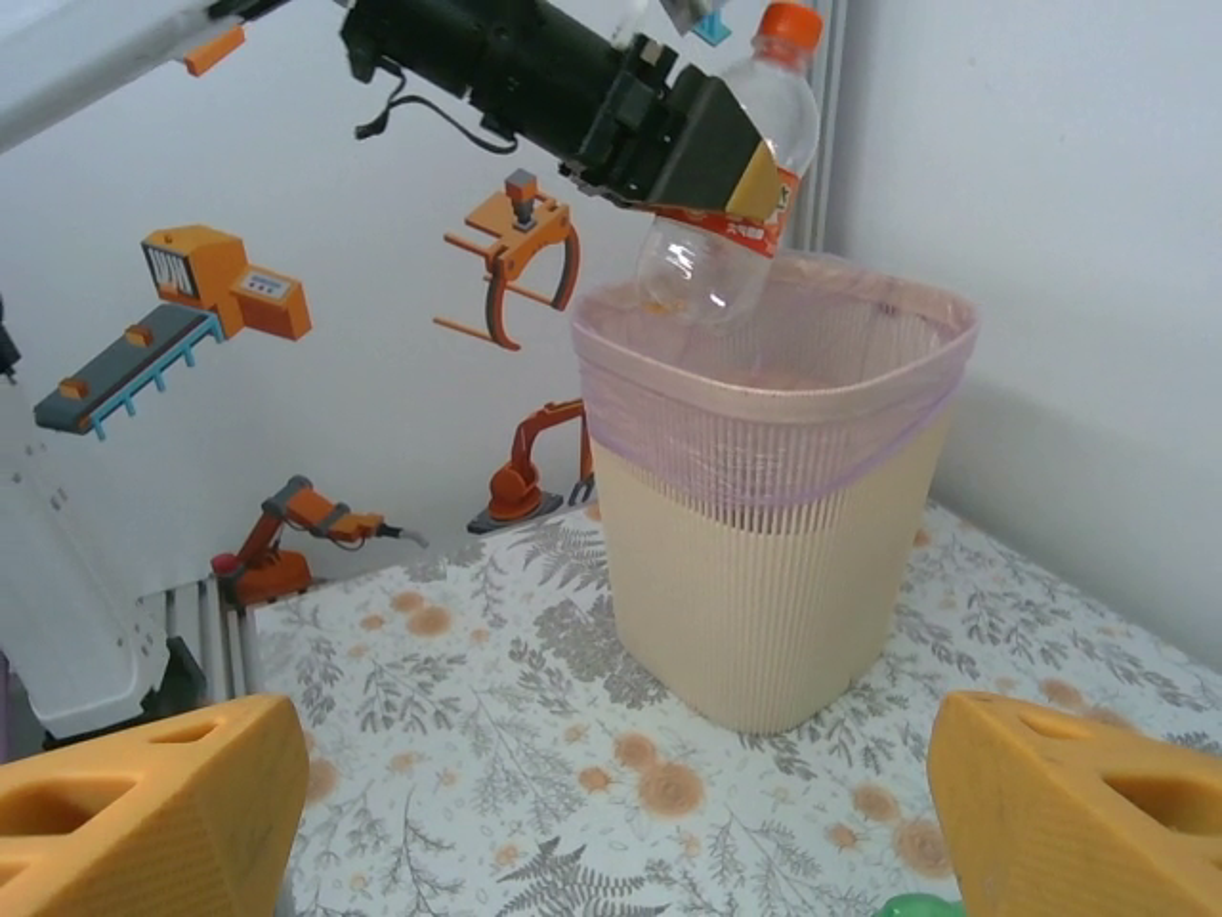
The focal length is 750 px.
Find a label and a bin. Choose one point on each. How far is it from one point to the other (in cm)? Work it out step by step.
Label: at (760, 237), depth ≈ 37.2 cm
Bin: at (766, 453), depth ≈ 43.5 cm
Offset across the image ≈ 10.8 cm
Depth offset = 43.5 - 37.2 = 6.3 cm
Straight-line distance = √(offset across the image² + depth offset²) = √(10.8² + 6.3²) = 12.5 cm
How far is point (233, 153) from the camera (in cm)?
63.0
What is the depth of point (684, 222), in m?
0.372
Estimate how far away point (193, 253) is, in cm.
64.7
